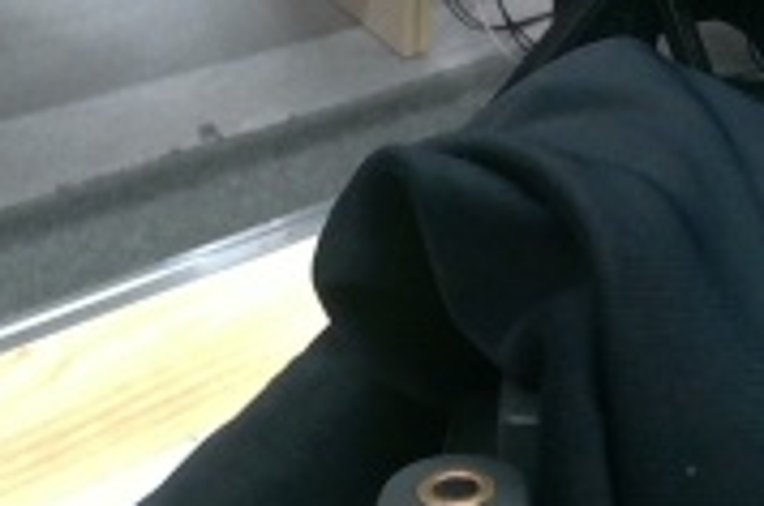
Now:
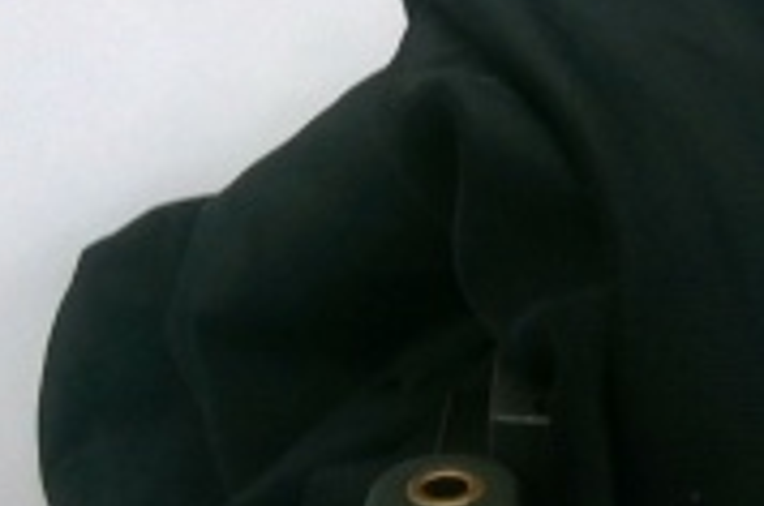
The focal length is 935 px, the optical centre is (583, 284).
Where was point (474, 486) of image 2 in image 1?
on the gripper
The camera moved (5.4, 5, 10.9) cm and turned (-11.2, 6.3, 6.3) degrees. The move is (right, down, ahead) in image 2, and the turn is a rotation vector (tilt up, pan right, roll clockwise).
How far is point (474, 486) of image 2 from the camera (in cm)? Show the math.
In image 1: it moves with the camera, so can't triangulate
Depth by eye: about 7.5 cm
